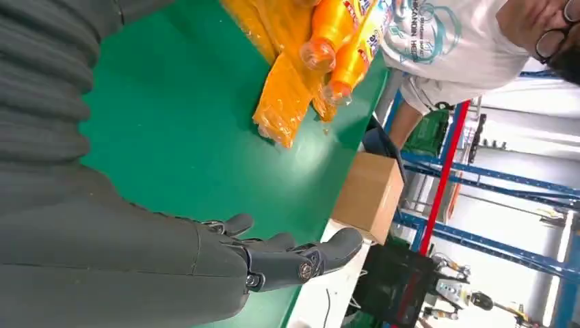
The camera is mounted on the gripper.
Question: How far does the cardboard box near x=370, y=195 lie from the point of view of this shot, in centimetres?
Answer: 81.2

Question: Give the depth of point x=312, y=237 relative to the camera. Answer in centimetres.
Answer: 78.7

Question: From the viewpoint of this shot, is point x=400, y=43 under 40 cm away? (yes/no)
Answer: No.

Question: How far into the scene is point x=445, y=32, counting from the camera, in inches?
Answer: 29.4

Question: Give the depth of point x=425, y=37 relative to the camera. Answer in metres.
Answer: 0.773

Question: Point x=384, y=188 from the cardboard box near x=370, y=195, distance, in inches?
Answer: 1.6

